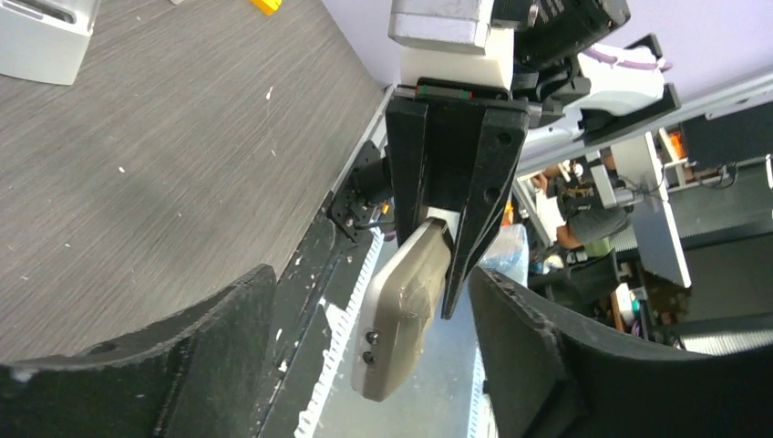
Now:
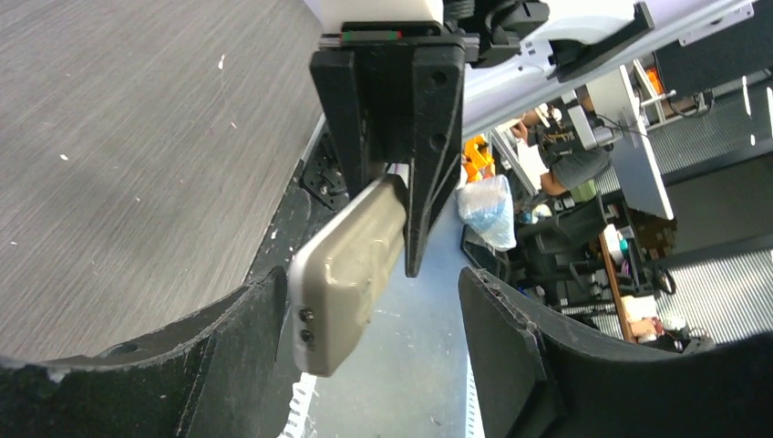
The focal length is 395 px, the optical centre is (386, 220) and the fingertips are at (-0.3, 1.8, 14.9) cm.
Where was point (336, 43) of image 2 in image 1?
[412, 94]
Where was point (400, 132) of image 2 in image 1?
[451, 181]
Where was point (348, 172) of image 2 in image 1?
[402, 212]
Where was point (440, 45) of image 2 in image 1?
[509, 109]
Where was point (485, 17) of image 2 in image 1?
[537, 87]
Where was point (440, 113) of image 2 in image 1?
[498, 169]
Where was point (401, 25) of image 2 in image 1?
[473, 87]
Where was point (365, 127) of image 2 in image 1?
[423, 172]
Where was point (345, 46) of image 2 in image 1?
[419, 97]
